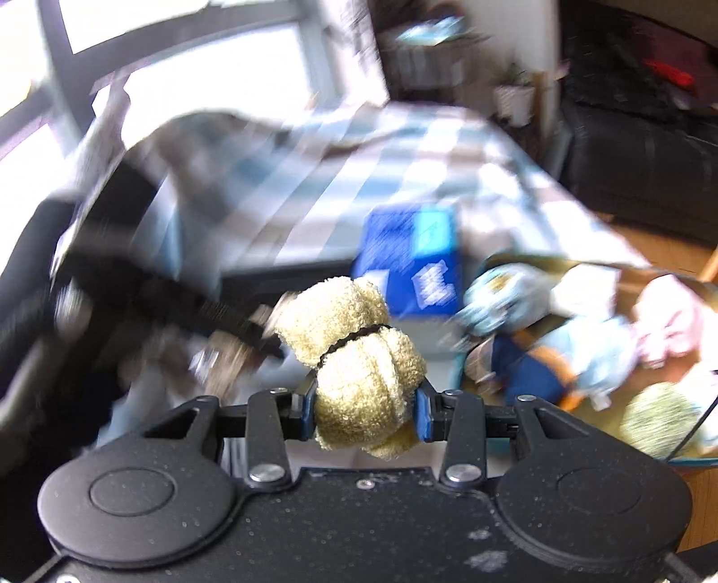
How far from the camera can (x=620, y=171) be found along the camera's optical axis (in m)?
0.74

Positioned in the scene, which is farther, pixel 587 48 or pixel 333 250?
pixel 587 48

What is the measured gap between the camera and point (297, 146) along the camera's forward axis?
62.5cm

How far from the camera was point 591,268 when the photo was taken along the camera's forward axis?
279 mm

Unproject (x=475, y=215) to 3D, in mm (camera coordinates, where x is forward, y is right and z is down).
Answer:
(418, 142, -105)

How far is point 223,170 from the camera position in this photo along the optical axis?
51.8 cm

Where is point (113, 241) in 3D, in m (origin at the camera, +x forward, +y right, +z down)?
(0.134, -0.130, -0.028)

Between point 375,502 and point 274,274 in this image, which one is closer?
point 375,502

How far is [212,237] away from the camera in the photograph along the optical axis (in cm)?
45.3

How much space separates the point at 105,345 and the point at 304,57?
1.53 m

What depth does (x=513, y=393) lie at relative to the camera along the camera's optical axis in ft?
0.73

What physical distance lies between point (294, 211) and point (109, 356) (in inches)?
15.43

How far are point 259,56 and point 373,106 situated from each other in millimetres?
808

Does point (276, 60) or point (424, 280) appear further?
point (276, 60)

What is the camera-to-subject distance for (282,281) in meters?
0.34

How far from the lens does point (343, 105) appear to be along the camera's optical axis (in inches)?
29.85

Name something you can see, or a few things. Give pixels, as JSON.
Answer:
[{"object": "black elastic band", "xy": [354, 336]}]

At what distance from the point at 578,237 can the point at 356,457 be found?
1.287 feet
